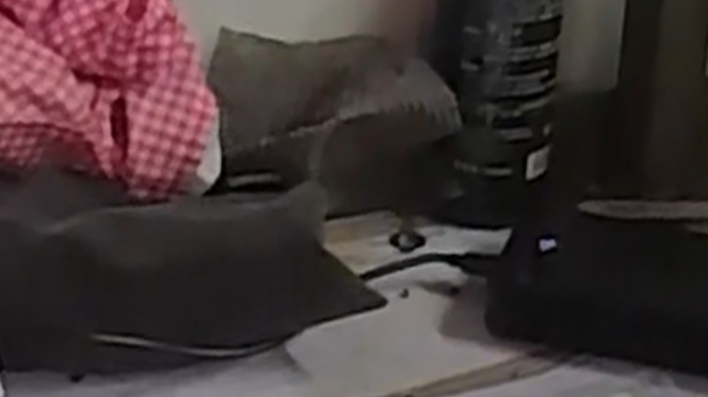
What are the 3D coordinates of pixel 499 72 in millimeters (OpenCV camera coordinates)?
(62, -53, 562)

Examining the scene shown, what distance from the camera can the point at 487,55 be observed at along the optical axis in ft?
1.83

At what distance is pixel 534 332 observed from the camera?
0.52 m

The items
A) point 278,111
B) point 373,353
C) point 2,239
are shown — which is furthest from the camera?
point 278,111

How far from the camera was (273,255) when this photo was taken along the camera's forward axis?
1.562ft

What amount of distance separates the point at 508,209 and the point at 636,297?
0.10 m

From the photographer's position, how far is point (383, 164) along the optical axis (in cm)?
58.1

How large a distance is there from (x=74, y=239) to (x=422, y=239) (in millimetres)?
176

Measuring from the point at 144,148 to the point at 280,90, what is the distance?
69 millimetres

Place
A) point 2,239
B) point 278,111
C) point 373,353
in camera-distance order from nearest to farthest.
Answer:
point 2,239
point 373,353
point 278,111

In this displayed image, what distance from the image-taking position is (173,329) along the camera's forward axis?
0.49m

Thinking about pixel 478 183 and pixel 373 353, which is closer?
pixel 373 353

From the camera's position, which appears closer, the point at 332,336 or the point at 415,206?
the point at 332,336

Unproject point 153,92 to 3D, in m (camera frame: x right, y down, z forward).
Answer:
(-0.080, -0.043, 0.546)

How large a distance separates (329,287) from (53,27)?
15.1 centimetres

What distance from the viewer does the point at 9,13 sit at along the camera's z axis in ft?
1.76

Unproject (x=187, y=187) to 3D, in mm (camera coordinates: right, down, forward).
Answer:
(-68, -5, 556)

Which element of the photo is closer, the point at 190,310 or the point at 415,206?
the point at 190,310

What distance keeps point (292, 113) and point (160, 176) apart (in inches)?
2.76

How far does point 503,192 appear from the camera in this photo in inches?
23.43

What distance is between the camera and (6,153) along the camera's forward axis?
520 mm

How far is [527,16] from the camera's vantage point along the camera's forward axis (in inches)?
21.87

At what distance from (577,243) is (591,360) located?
2.17 inches
